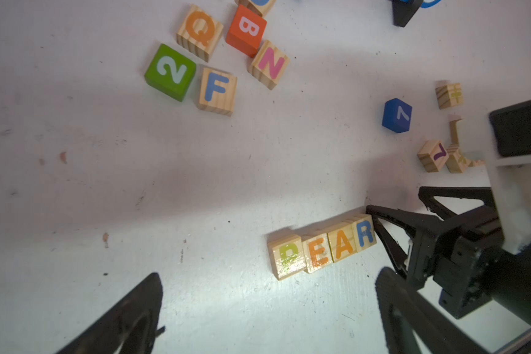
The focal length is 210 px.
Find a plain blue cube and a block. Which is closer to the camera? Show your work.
Plain blue cube: pixel (398, 110), depth ≈ 24.8 cm
Block: pixel (199, 32), depth ≈ 17.4 cm
Compare the depths: 17.4 < 24.8
Answer: block
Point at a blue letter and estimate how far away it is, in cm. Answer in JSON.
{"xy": [214, 77], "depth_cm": 17.6}
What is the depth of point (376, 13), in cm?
26.5
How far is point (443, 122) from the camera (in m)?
0.298
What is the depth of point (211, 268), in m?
0.180
